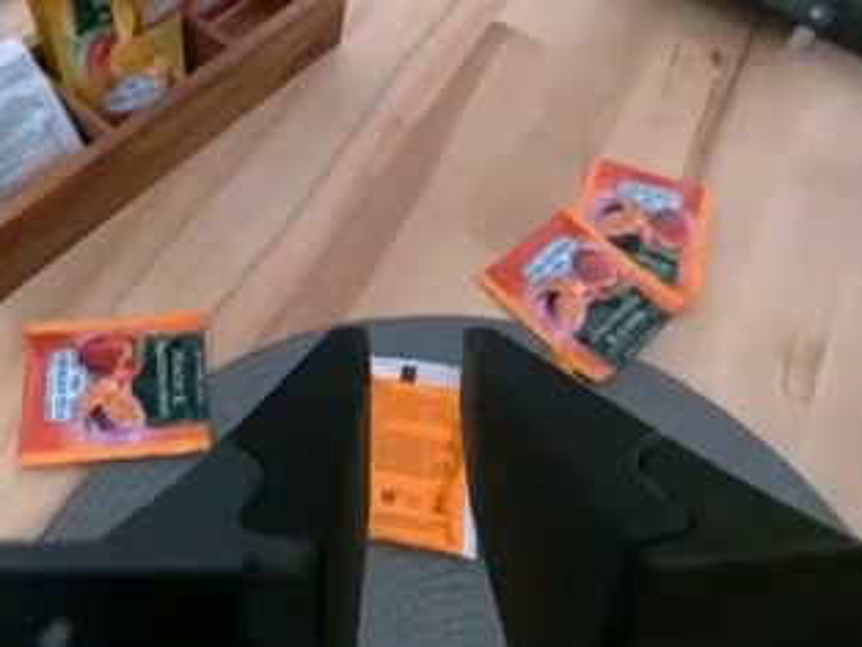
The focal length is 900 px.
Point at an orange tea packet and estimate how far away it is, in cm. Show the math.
Position in the image: (419, 502)
Opposite edges: (422, 362), (422, 549)
Apparent span = 549 − 362 = 187 px
True span ≈ 8.0 cm
Depth = focal length × true span ÷ apparent span = 900 × 8.0 ÷ 187 = 38.5 cm
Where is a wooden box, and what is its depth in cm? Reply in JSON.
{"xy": [265, 39], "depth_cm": 44.4}
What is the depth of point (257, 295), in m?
0.412
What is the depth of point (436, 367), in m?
0.396
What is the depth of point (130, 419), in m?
0.367
